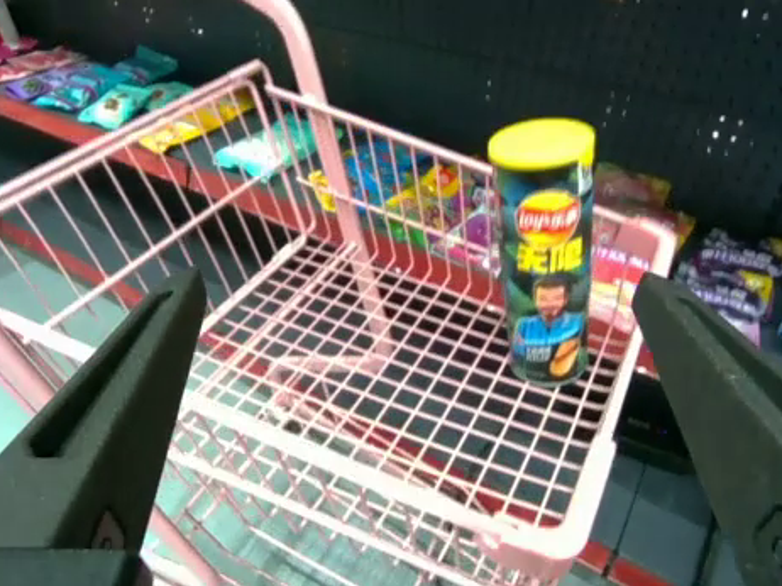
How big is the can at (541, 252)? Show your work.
Physical size ≈ 21.1 cm
Opposite edges: (541, 119), (541, 386)
Size in the image = 386 − 119 = 267 px
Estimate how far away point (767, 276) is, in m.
0.681
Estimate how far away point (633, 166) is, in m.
0.806
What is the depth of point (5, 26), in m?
1.444
